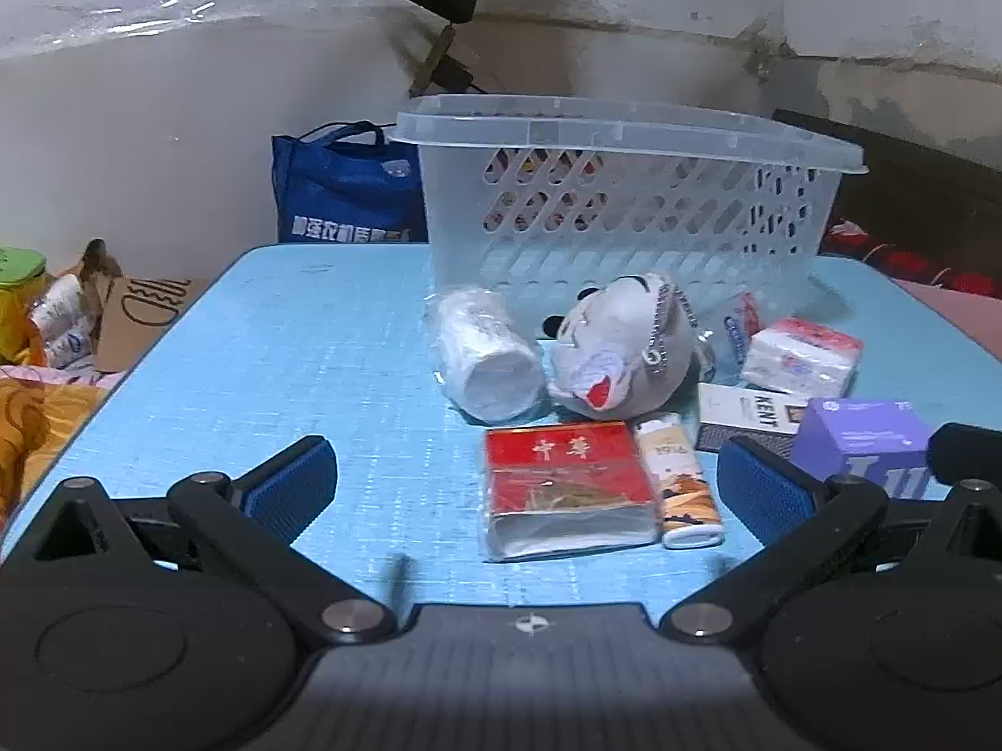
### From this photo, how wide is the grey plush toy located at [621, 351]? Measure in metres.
Probably around 0.067 metres.

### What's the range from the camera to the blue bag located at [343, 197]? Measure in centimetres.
Looks like 83.6 centimetres.

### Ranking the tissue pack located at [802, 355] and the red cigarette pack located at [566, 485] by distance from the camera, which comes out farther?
The tissue pack, by depth.

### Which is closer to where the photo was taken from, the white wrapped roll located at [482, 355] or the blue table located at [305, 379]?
The white wrapped roll is closer to the camera.

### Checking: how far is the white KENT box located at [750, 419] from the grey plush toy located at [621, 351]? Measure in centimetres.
Estimated: 7.0 centimetres.

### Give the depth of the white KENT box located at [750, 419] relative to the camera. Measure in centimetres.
It's 24.1 centimetres away.

